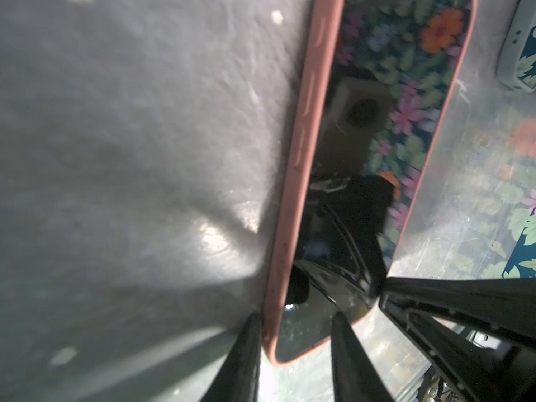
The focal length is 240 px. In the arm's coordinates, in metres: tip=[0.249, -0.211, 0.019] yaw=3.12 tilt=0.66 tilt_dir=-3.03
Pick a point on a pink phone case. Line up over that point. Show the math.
Pink phone case: pixel (320, 66)
Where the gripper would land: (287, 317)
Offset right in the image ≈ 0.007 m
Offset up in the image ≈ 0.087 m
Image right, in the arm's axes = (cos(yaw), sin(yaw)) = (cos(3.12), sin(3.12)) = (-1.000, 0.022)
Image up, in the arm's axes = (-sin(yaw), cos(yaw)) = (-0.022, -1.000)
Move = offset right × image right + offset up × image up = 0.007 × (-1.000, 0.022) + 0.087 × (-0.022, -1.000) = (-0.009, -0.087) m
New position = tip + move = (0.249, -0.211) + (-0.009, -0.087) = (0.240, -0.298) m
Length of the move = √((-0.009)² + (-0.087)²) = 0.087 m
Lined up already (within 0.02 m)? 0.087 ≥ 0.02, so no
